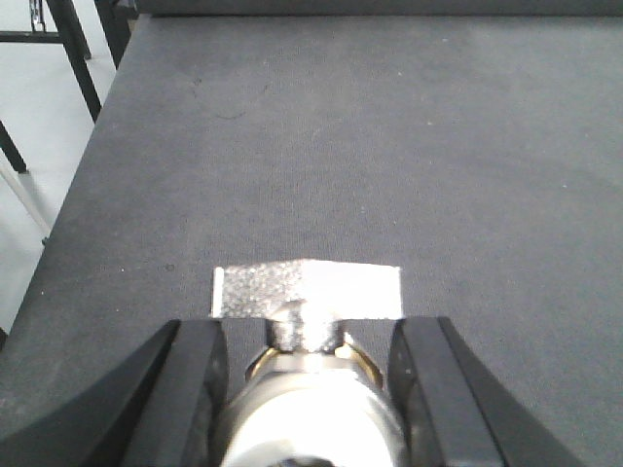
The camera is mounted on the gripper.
As for the silver valve at 307,290 and the belt at 389,146, the farther away is the belt.
Taking depth into account, the belt at 389,146 and the spot at 598,339 are 285 millimetres apart.
Relative to the camera, the spot at 598,339 sits at a depth of 419 millimetres.
As for the spot at 320,96 and the spot at 227,248, the farther away is the spot at 320,96.
From the lens, the spot at 352,161 is about 556 millimetres away.
The z-distance from the camera to the spot at 538,382 is 399 millimetres.
The spot at 356,336 is at a depth of 421 millimetres.
